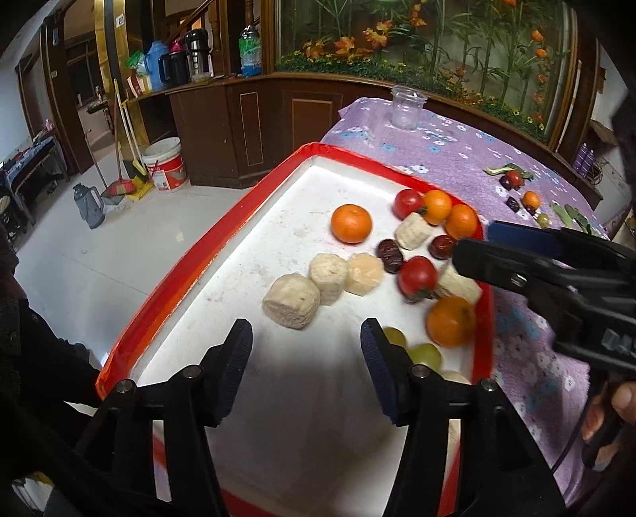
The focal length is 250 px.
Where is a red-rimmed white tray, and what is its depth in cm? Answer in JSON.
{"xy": [305, 442], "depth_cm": 10.7}
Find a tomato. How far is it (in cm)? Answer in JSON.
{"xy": [407, 201], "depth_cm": 20.7}
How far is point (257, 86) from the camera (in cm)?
108.2
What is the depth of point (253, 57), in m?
0.962
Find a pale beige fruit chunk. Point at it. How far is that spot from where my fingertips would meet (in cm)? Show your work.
Where the fingertips would meet: at (305, 324), depth ≈ 13.1 cm
Pale beige fruit chunk: at (292, 300), depth ≈ 13.6 cm
Forward = object depth - fingertip depth = 13.6 - 13.1 = 0.5 cm
Right of the fingertips ≈ -0.7 cm
Down from the fingertips ≈ -1.2 cm
Total distance = √(forward² + right² + down²) = √(0.5² + (-0.7)² + (-1.2)²) = 1.5 cm
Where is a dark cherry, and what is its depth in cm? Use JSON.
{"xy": [440, 248], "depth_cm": 18.8}
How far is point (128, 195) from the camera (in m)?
1.556
